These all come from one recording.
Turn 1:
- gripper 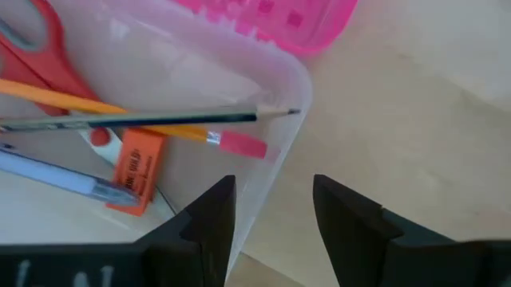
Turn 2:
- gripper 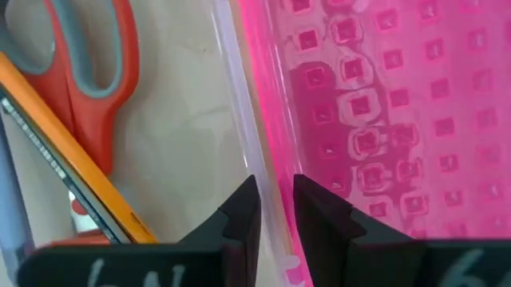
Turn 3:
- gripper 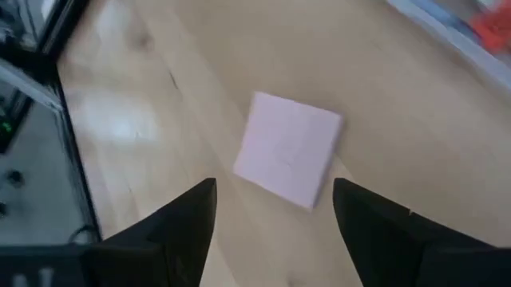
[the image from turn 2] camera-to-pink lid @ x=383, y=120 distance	115 millimetres
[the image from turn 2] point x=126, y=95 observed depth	113 millimetres
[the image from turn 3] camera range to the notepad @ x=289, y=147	204 millimetres
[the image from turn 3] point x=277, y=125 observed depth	210 millimetres
